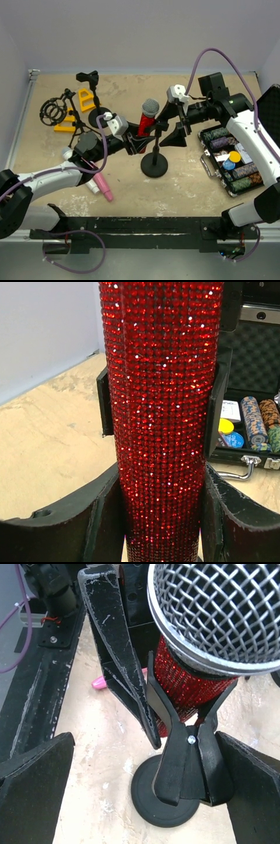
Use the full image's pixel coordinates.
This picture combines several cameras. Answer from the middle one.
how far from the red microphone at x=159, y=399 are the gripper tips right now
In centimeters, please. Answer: 6.9
